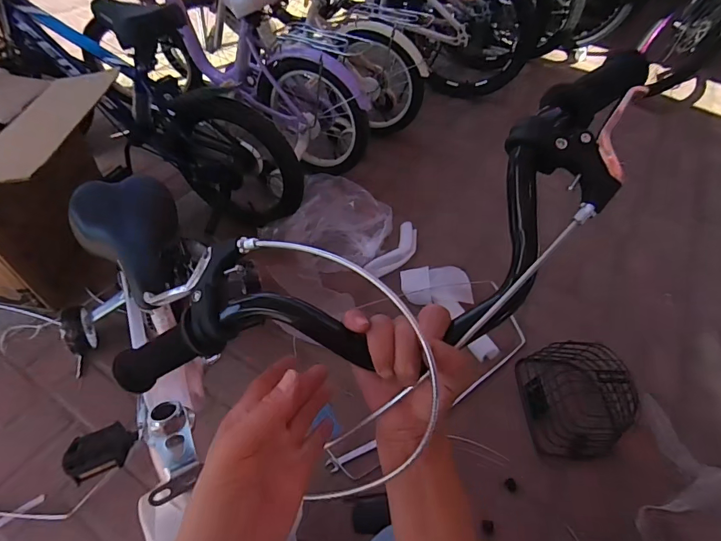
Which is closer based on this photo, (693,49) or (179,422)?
(179,422)

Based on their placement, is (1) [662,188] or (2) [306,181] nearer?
(2) [306,181]

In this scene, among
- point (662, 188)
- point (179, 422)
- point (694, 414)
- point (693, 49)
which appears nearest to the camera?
point (179, 422)

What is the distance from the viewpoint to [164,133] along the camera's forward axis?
44.82 inches

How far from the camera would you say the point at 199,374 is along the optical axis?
72.5 centimetres

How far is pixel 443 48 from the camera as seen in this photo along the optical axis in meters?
1.938

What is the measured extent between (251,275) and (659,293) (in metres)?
1.222

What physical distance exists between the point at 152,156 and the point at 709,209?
196.2cm

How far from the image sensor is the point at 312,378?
0.350 meters

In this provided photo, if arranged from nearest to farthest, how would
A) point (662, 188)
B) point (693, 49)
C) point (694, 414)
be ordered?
point (694, 414) → point (662, 188) → point (693, 49)

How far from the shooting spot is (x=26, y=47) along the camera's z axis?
3.415ft

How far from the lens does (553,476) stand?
0.885m

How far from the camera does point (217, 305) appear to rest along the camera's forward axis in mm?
326

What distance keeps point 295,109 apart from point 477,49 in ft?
4.039

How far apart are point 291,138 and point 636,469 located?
4.143 feet

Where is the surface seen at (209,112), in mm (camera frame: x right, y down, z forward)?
(-385, -404, 1068)

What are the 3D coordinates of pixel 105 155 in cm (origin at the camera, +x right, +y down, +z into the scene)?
(-86.6, -39.3, 142.5)

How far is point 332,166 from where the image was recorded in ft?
4.609

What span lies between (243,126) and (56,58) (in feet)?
1.594

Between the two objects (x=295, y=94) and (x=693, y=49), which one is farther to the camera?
(x=693, y=49)

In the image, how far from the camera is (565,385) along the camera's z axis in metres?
0.885

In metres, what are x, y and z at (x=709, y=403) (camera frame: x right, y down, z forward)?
(0.838, 0.319, 1.008)

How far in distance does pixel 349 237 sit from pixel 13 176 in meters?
0.780
